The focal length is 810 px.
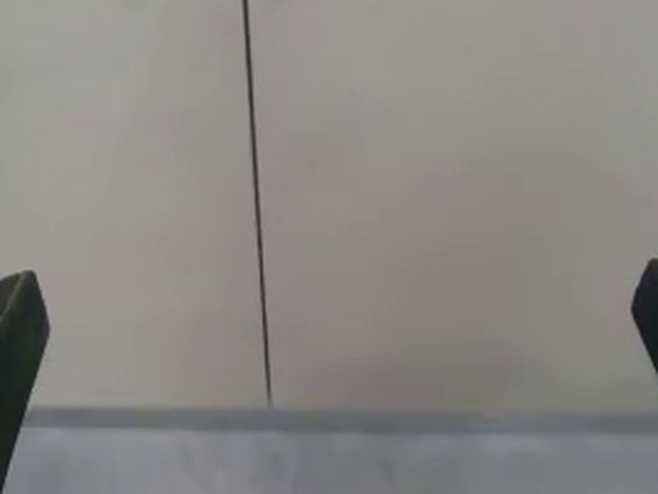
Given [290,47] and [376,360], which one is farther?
[376,360]

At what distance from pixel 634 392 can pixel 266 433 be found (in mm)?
375

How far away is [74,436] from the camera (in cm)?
83.8

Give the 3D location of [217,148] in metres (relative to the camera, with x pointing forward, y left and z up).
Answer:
(0.520, 0.072, 0.063)

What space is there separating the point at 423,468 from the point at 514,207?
1.210 ft

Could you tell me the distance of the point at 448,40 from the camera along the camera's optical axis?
468 mm

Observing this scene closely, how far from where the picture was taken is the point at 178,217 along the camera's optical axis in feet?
1.84

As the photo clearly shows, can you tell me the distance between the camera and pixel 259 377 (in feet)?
2.29

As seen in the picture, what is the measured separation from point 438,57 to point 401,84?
0.088 ft

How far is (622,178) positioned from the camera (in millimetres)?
542

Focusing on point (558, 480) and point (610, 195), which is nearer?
point (610, 195)

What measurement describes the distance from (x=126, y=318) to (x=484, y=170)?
0.30m

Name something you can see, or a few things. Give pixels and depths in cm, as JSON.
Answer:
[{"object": "cabinet doors", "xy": [241, 121], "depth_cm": 50.5}]

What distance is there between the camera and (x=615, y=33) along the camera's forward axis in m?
0.47

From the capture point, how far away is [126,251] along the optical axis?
58.5cm

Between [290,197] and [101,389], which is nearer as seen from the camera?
[290,197]

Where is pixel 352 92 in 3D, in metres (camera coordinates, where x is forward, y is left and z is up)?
(0.492, -0.014, 0.092)

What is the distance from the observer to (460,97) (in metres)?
0.49
